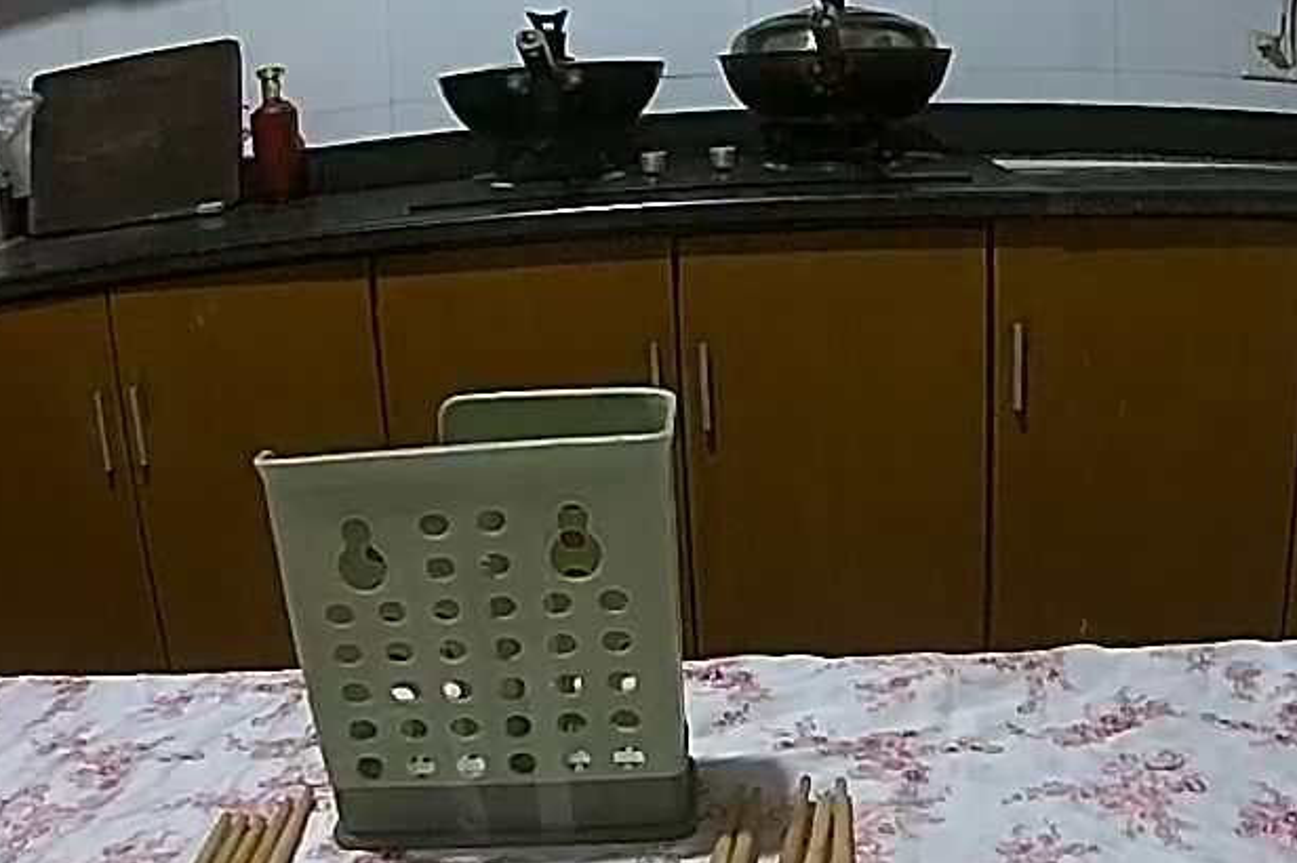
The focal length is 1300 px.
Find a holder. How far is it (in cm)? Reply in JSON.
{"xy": [493, 613], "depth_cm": 40.8}
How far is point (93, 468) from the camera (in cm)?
157.4
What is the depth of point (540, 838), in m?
0.44
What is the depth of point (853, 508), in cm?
163.9
